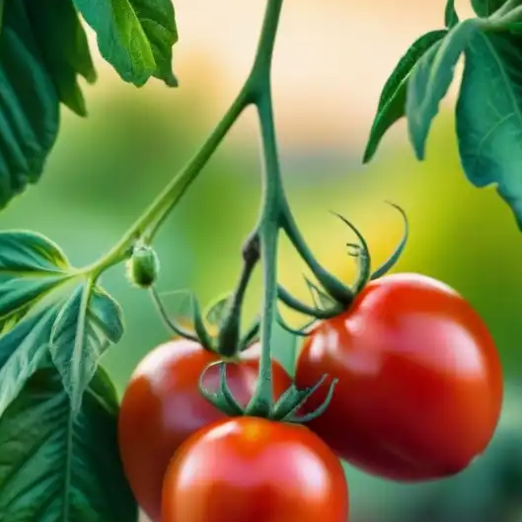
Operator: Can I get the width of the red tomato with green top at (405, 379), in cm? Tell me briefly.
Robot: Best guess: 6.0cm.
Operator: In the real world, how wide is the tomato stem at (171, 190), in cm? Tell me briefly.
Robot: Maybe 0.5cm.
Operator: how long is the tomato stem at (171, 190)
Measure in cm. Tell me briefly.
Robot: Estimated 6.8cm.
